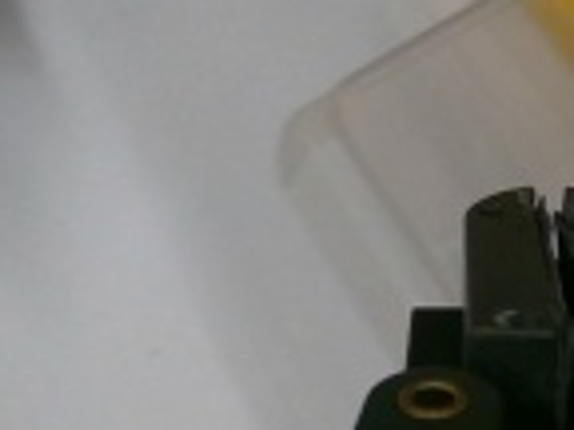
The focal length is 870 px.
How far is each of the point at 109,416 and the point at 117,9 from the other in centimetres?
13.2

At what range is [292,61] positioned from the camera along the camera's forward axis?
27.0 centimetres

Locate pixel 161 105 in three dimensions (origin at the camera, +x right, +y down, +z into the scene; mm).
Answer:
(-36, -34, 276)

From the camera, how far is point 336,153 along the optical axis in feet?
0.442

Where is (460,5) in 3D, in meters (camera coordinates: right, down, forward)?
(0.054, -0.065, 0.263)

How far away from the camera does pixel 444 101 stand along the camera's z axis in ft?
0.813

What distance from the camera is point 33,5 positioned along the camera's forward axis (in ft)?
1.001

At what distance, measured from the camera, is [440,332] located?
0.281 ft

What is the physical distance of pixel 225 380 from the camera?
235 mm

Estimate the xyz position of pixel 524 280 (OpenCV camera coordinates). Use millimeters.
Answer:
(23, 6, 81)

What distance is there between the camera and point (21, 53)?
298 mm

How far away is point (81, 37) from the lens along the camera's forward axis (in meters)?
0.294

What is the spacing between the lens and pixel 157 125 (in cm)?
27.3
